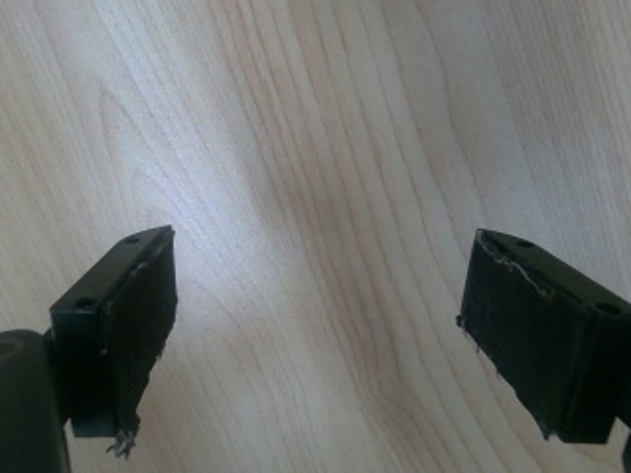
### Range to the point at (355,48)? Answer in mm. Number only.
149

### Estimate depth: the point at (630,164). Answer in mm. Number only.
157

### Compare the point at (8,373) with the point at (338,381): which one is closer to the camera?
point at (8,373)

### Compute the depth of the point at (300,304) in camera coordinates. Answer in mm. Number only.
167

### Let me check the distance from the point at (630,164) to the point at (8,373). Answer in mm. Number only.
187

